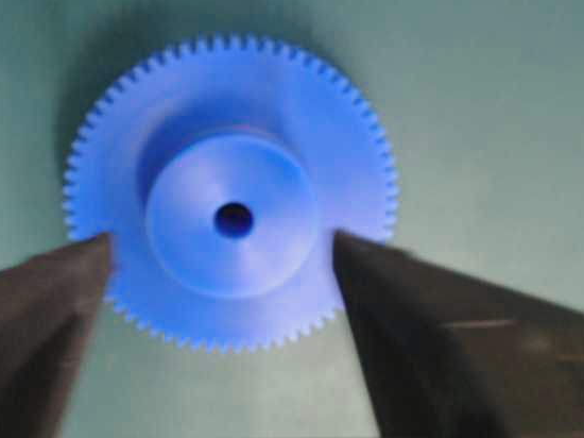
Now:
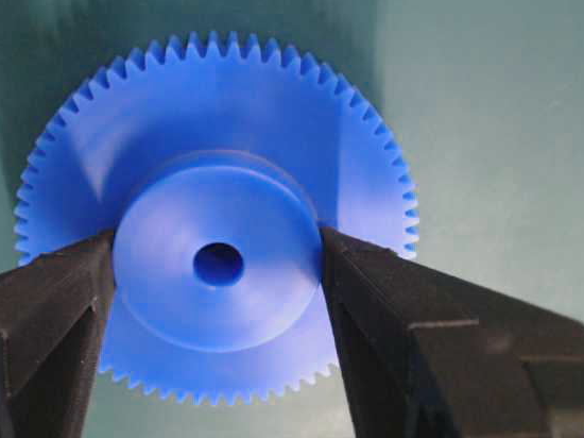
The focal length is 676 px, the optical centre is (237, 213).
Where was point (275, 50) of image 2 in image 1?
[283, 46]
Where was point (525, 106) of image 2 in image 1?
[482, 101]
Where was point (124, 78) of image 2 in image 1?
[162, 65]
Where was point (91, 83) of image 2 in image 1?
[135, 69]
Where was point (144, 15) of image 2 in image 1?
[179, 18]
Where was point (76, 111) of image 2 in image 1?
[122, 91]
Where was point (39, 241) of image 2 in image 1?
[83, 201]
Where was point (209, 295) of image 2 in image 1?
[224, 246]
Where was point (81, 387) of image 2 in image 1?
moved
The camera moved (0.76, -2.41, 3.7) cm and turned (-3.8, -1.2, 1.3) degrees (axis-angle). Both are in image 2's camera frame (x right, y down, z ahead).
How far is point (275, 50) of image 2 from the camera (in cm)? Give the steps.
Match in image 1: (283, 46)
Lens distortion: small
With the camera's turn undone = (283, 46) rotated by (3.8, 1.2, -1.3) degrees = (294, -4)
Disparity in y = -4 - 50 = -54 px
Pixels from centre = -4 - 213 = -217 px
Depth = (focal length · move down - pixels from centre · move ahead) / disparity = (676 · (-2.41) - (-217) · 3.7) / (-54) = (-1629.16 - (-802.9)) / (-54) = -826.26 / (-54) = 15.3 cm
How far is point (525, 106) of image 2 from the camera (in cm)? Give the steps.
Match in image 1: (482, 101)
Lens distortion: small
With the camera's turn undone = (482, 101) rotated by (3.8, 1.2, -1.3) degrees = (498, 47)
Disparity in y = 47 - 106 = -59 px
Pixels from centre = 47 - 213 = -166 px
Depth = (focal length · move down - pixels from centre · move ahead) / disparity = (676 · (-2.41) - (-166) · 3.7) / (-59) = (-1629.16 - (-614.2)) / (-59) = -1014.96 / (-59) = 17.2 cm
